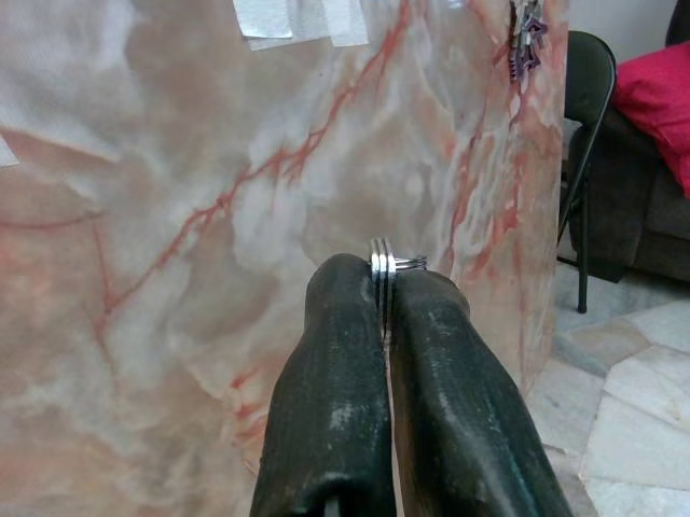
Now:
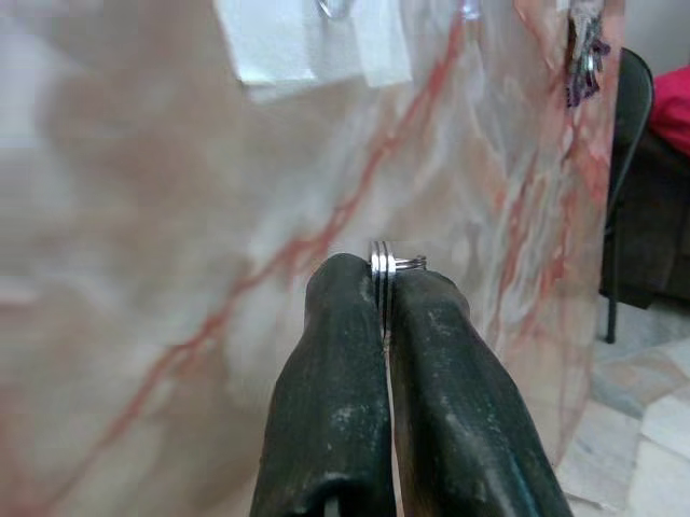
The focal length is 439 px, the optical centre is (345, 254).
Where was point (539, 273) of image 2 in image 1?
[491, 219]
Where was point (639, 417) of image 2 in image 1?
[604, 376]
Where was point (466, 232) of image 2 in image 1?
[418, 169]
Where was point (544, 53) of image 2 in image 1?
[488, 29]
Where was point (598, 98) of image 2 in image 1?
[545, 73]
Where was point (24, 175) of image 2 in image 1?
[116, 82]
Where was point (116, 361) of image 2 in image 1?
[163, 212]
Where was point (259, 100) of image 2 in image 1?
[254, 49]
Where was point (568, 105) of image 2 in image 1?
[512, 75]
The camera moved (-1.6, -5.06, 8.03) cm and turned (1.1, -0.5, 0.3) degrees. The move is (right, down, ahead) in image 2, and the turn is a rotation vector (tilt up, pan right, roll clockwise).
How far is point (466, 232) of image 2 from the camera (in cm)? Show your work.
Same point in image 1: (418, 169)
Lens distortion: small
Without the rotation = (418, 169) rotated by (-1.1, 0.5, -0.3) degrees = (421, 177)
Disparity in y = 177 − 232 = -55 px
Pixels from centre = 177 − 254 = -77 px
Depth = (focal length × move down − pixels from centre × move ahead) / disparity = (439 × (-5.06) − (-77) × 8.03) / (-55) = (-2221.34 − (-618.31)) / (-55) = -1603.03 / (-55) = 29.1 cm
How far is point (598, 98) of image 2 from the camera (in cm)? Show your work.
Same point in image 1: (545, 73)
Lens distortion: small
Without the rotation = (545, 73) rotated by (-1.1, 0.5, -0.3) degrees = (547, 81)
Disparity in x = 547 − 598 = -51 px
Pixels from centre = 547 − 345 = 202 px
Depth = (focal length × move right − pixels from centre × move ahead) / disparity = (439 × (-1.6) − 202 × 8.03) / (-51) = (-702.4 − 1622.06) / (-51) = -2324.46 / (-51) = 45.6 cm
